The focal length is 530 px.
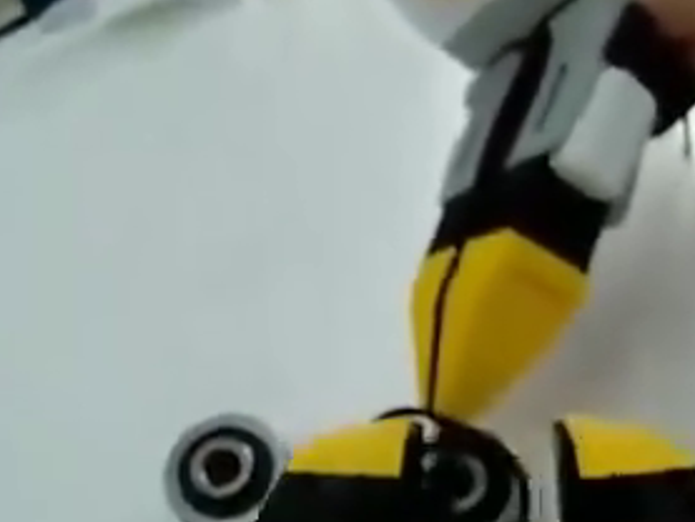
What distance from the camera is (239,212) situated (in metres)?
0.28

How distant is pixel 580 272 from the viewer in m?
0.12

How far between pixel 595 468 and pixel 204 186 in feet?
0.88

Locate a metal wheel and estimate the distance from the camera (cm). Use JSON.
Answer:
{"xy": [465, 510], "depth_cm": 12.5}

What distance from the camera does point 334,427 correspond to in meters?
0.17

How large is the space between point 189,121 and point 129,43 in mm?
324

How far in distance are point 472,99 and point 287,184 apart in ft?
0.43

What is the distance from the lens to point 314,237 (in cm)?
25.4

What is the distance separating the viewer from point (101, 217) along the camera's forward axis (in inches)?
11.77

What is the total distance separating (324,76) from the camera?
1.338 feet

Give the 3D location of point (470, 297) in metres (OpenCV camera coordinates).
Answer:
(0.029, 0.009, 0.127)

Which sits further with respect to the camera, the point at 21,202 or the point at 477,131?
the point at 21,202

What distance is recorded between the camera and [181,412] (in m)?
0.19

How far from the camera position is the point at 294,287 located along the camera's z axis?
230mm

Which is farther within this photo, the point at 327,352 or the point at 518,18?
the point at 327,352

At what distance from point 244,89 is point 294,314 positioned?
261mm

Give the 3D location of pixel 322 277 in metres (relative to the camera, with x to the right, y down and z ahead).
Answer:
(-0.011, 0.007, 0.232)

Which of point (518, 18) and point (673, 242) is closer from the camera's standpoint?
point (518, 18)
